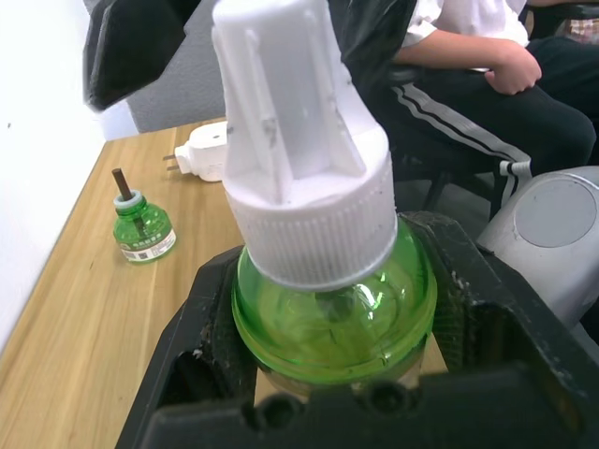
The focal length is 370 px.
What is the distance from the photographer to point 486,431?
51 millimetres

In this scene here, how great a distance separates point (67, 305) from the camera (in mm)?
259

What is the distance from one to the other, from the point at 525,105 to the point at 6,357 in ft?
2.828

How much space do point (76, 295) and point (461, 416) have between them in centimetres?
28.6

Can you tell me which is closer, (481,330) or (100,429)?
(481,330)

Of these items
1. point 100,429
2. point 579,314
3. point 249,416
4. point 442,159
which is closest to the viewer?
point 249,416

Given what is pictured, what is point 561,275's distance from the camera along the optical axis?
0.261 m

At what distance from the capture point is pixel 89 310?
0.837 ft

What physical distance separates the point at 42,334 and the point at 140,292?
0.065 m

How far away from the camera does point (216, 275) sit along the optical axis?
0.250 ft

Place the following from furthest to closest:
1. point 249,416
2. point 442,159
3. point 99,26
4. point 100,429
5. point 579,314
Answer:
point 442,159 > point 579,314 > point 100,429 > point 99,26 > point 249,416

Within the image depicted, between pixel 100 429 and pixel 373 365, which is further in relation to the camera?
pixel 100 429

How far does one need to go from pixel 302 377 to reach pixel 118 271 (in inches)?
10.23

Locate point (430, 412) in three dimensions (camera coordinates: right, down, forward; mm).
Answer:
(19, 28, 54)

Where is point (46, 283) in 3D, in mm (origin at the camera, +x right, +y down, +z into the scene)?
(-194, 45, 276)

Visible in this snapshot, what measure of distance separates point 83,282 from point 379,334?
277 mm

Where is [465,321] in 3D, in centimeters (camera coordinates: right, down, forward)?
(2.8, 1.7, 6.3)

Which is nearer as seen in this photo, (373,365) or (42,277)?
(373,365)

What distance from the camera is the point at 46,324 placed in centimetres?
24.7

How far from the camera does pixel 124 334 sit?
23.8 cm

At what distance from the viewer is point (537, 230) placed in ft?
0.907

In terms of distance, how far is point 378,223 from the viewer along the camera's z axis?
0.060 metres

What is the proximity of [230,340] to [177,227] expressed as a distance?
10.61 inches
